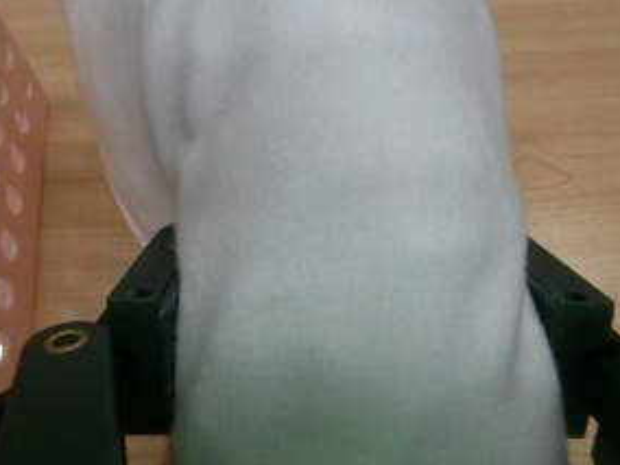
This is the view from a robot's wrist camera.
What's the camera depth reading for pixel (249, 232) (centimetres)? 6.5
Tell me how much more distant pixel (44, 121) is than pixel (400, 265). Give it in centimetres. 11.5
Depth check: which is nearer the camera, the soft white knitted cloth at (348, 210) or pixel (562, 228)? soft white knitted cloth at (348, 210)
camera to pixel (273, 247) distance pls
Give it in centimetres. 6.3
